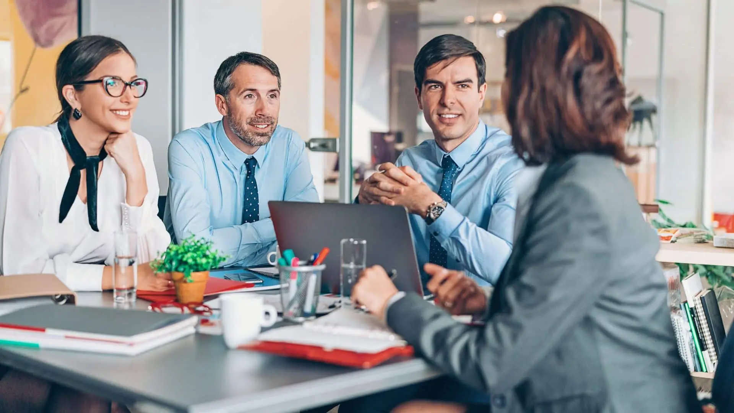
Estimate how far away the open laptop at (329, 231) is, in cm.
171.2
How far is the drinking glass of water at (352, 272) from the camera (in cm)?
167.5
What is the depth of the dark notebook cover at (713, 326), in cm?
281.3
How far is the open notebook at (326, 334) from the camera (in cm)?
129.6
